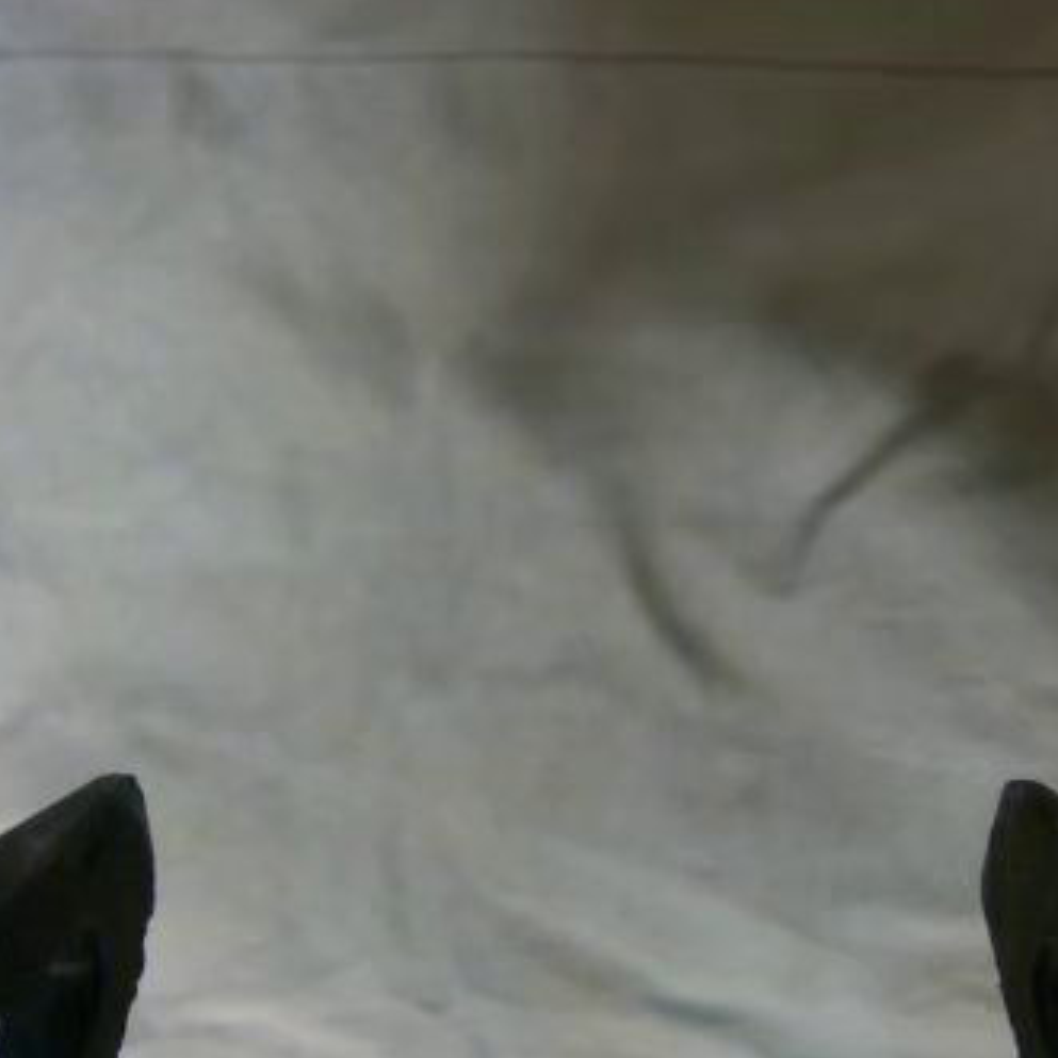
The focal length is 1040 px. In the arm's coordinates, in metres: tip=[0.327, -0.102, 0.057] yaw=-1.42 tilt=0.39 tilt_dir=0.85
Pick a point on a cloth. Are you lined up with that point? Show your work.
Cloth: at (586, 397)
Spot straight below the gripper: (683, 652)
Gap right in the image ≈ -0.015 m
Gap up in the image ≈ 0.039 m
Image right, in the arm's axes = (cos(yaw), sin(yaw)) = (cos(-1.42), sin(-1.42)) = (0.150, -0.989)
Image up, in the arm's axes = (-sin(yaw), cos(yaw)) = (0.989, 0.150)
Move = gap right × image right + gap up × image up = -0.015 × (0.150, -0.989) + 0.039 × (0.989, 0.150) = (0.036, 0.021) m
Target = tip + move = (0.327, -0.102) + (0.036, 0.021) = (0.363, -0.081) m
Length of the move = √(0.036² + 0.021²) = 0.042 m
Lined up (within 0.02 m)? 0.042 ≥ 0.02, so no
